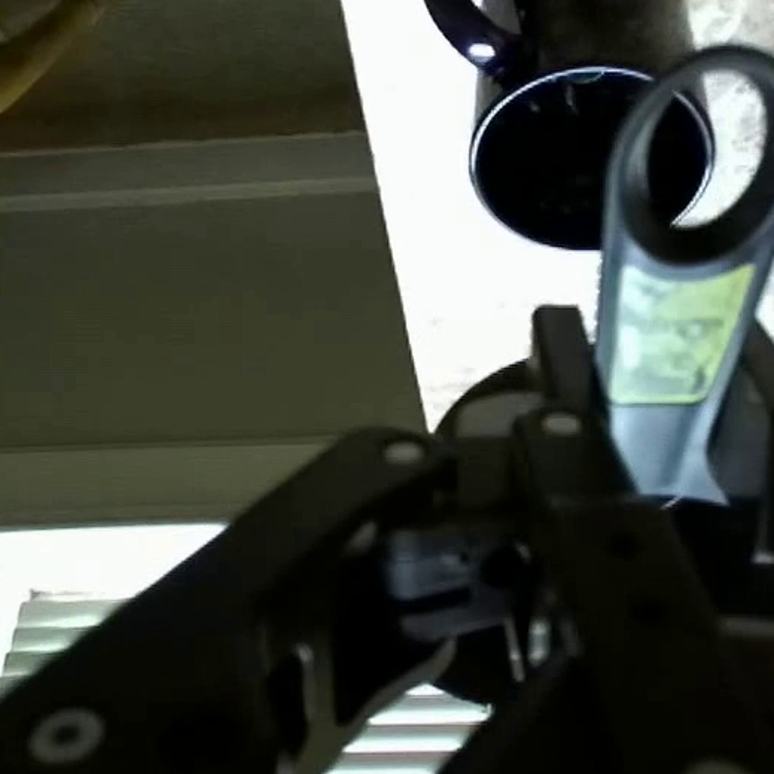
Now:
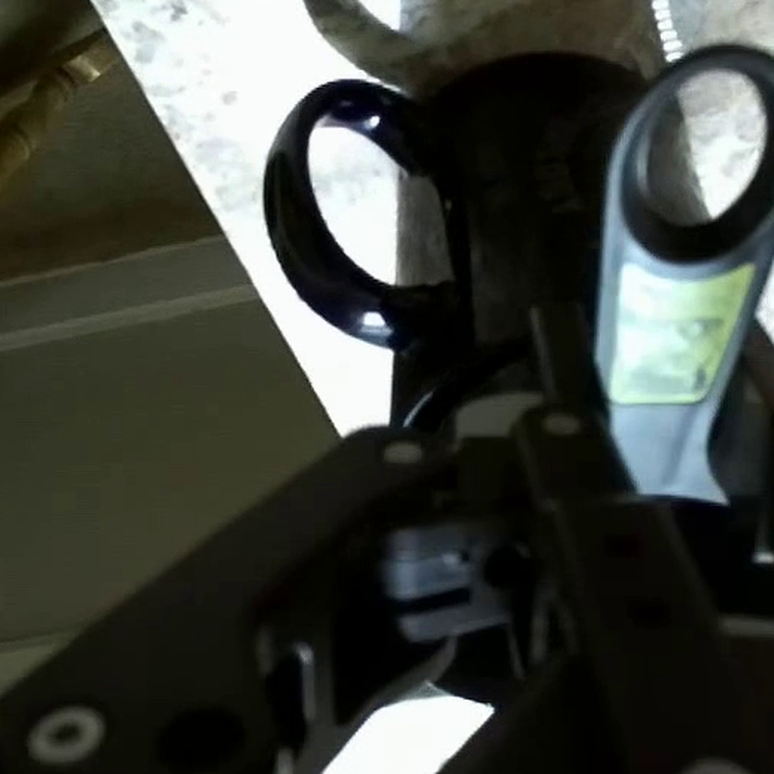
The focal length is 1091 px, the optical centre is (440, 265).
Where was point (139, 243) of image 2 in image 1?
[154, 135]
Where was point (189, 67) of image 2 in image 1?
out of view
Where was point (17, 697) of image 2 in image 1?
on the gripper
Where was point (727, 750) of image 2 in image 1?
on the gripper
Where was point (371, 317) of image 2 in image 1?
[480, 44]
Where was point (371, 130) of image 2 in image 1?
out of view
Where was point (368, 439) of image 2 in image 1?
on the gripper
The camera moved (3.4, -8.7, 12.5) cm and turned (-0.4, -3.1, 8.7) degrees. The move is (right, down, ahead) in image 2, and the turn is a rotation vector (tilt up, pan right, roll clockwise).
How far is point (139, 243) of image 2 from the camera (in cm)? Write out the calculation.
Same point in image 1: (154, 135)
Lens distortion: small
With the camera's turn undone = (154, 135) rotated by (0.4, 3.1, -8.7) degrees = (199, 169)
Parallax in y = 169 - 243 = -74 px
Pixels from centre = 169 - 265 = -96 px
Depth = (focal length * move down - pixels from centre * move ahead) / parallax = (1091 * (-8.7) - (-96) * 12.5) / (-74) = (-9491.7 - (-1200)) / (-74) = -8291.7 / (-74) = 112.1 cm
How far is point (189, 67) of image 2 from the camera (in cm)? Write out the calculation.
Same point in image 1: out of view, so can't triangulate
Depth ~ 27.8 cm
